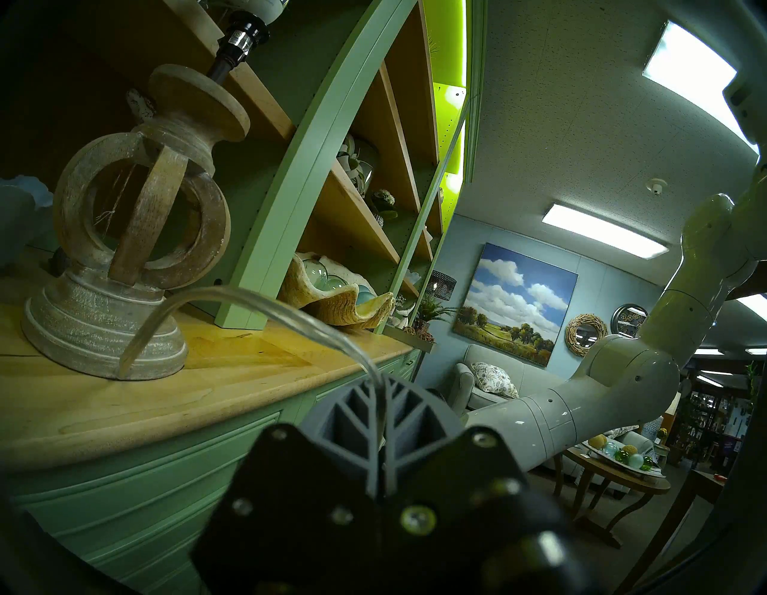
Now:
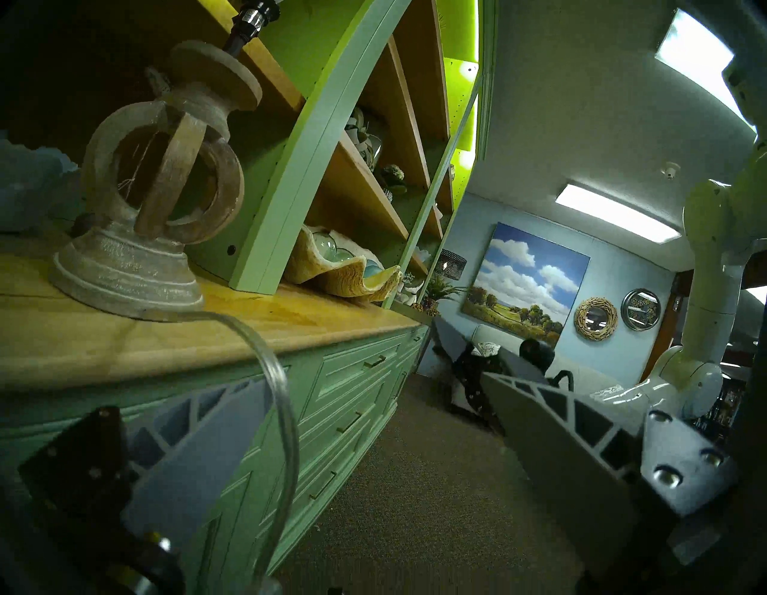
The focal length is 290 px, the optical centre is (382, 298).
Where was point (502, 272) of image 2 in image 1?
[492, 292]
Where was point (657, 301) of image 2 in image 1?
[646, 315]
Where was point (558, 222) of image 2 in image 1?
[546, 242]
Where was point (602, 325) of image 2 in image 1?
[592, 341]
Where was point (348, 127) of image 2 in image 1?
[339, 155]
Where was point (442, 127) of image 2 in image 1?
[431, 151]
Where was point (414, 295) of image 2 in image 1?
[405, 318]
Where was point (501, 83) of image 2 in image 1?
[487, 107]
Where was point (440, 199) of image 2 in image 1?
[430, 223]
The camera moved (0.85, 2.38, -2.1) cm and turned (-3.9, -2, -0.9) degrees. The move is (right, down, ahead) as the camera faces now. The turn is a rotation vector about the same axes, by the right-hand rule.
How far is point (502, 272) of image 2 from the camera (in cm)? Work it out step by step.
Same point in image 1: (492, 292)
Lens distortion: small
Corrected for the turn = (492, 292) rotated by (3.9, 2, 0.9) degrees = (504, 274)
Parallax in x = 504 − 502 = 2 px, too small to triangulate
Estimated depth ≈ 370.1 cm
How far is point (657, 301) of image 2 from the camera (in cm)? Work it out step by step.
Same point in image 1: (646, 315)
Lens distortion: too large to triangulate
Estimated depth ≈ 330.3 cm
